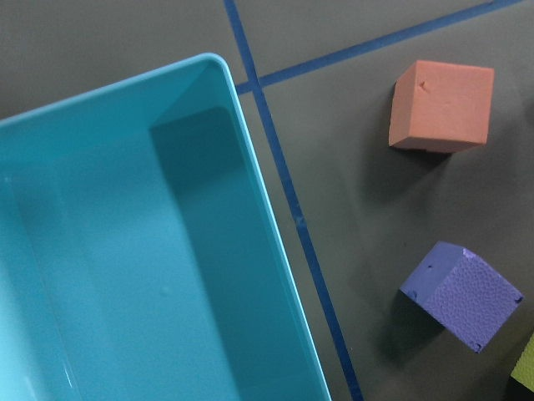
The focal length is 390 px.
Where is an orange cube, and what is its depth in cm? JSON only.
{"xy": [442, 100], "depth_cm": 31.1}
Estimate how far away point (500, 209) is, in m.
0.370
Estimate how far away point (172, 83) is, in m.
0.288
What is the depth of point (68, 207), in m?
0.371
